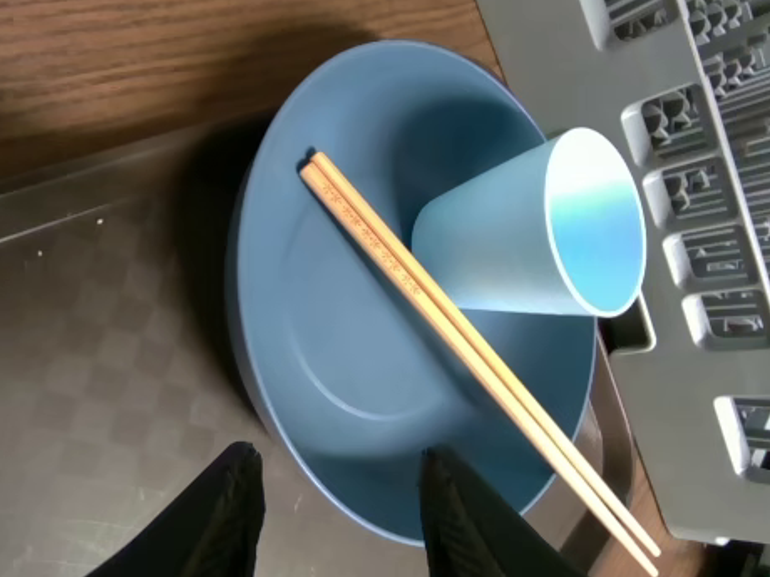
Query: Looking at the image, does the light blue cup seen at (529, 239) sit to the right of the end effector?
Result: Yes.
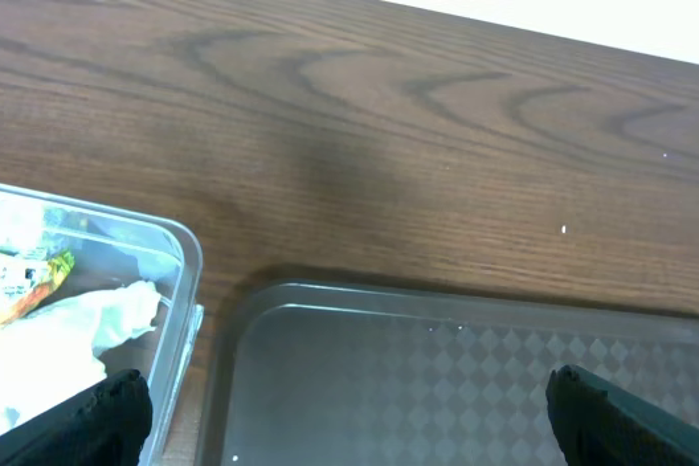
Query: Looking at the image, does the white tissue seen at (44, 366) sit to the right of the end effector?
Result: No.
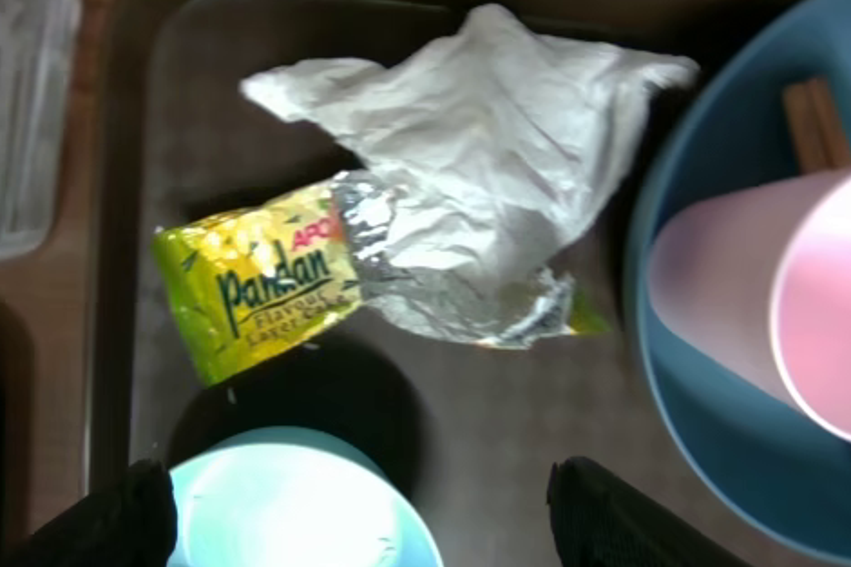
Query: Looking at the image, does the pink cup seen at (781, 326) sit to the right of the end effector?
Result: Yes.
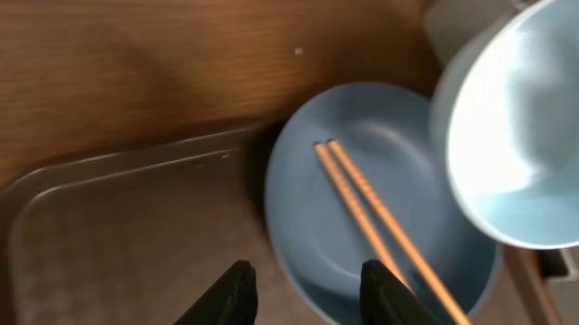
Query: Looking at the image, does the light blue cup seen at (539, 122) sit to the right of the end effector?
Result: Yes.
